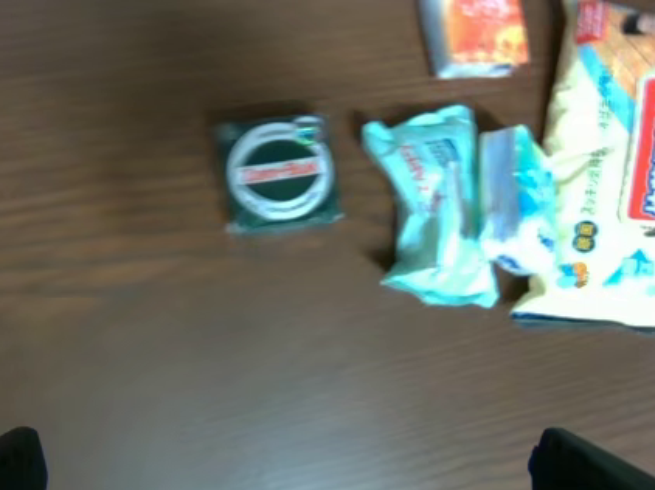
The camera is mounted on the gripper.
Measured across, the dark green ointment box comes to 62 mm.
